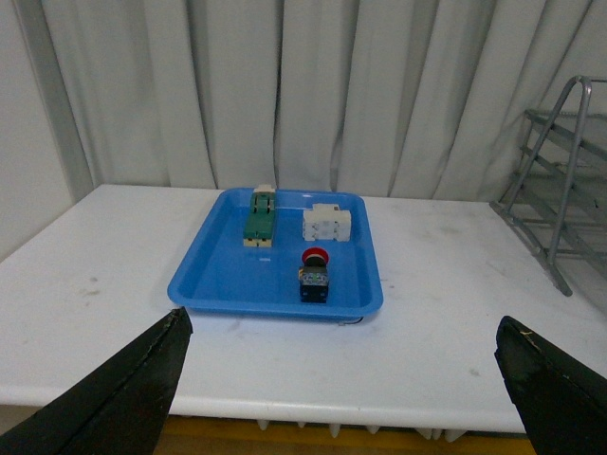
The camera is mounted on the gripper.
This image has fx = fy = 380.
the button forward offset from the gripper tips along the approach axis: 317 millimetres
